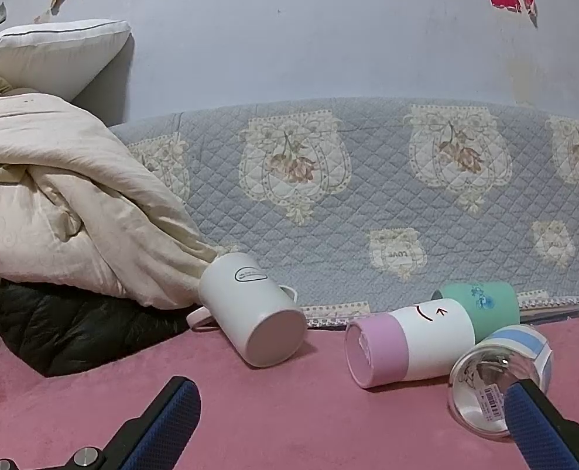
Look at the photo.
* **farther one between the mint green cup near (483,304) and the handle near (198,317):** handle
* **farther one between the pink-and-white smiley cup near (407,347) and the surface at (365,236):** surface at (365,236)
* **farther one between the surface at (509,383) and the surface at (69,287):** surface at (69,287)
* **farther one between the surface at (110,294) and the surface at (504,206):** surface at (504,206)
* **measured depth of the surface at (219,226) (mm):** 615
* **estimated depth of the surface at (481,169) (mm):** 551
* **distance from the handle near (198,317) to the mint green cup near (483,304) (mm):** 338
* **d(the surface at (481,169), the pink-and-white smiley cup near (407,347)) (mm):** 412
